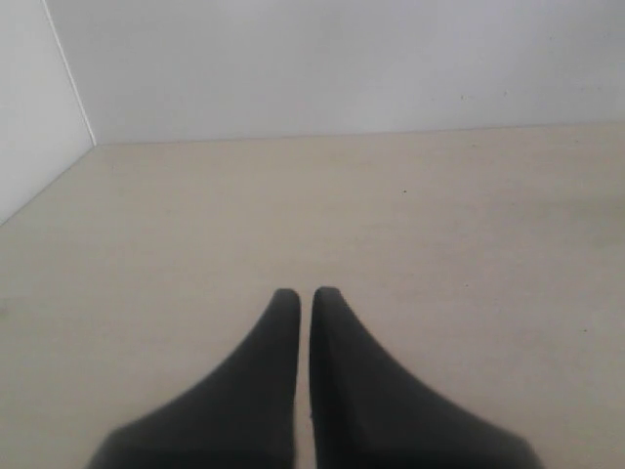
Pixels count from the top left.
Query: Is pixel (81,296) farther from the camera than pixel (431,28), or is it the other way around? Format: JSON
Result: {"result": "pixel (431,28)"}
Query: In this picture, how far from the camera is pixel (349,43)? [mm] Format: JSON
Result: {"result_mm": 594}
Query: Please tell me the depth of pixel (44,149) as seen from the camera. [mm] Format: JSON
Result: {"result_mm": 608}
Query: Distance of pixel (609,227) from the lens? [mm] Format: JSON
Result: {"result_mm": 426}
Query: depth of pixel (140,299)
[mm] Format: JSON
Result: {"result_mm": 417}
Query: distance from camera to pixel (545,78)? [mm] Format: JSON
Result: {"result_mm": 600}
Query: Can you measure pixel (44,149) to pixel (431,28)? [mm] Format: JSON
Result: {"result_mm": 498}
